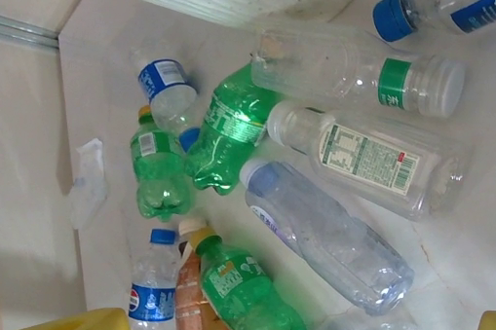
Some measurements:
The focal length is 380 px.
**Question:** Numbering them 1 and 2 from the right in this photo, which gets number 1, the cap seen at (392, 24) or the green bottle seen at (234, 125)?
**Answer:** the cap

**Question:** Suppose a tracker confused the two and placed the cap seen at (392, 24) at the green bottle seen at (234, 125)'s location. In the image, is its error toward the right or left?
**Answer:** left

